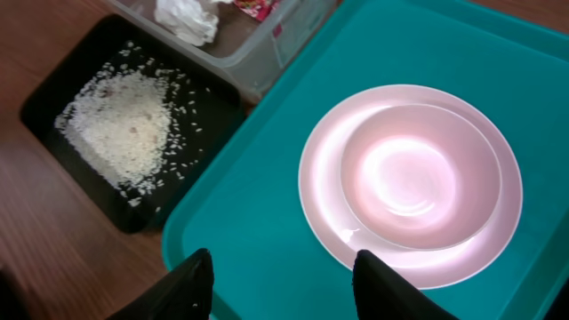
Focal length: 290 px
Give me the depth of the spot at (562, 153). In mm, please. Approx. 254 millimetres
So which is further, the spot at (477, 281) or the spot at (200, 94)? The spot at (200, 94)
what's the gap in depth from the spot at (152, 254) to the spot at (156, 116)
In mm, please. Approx. 51 millimetres
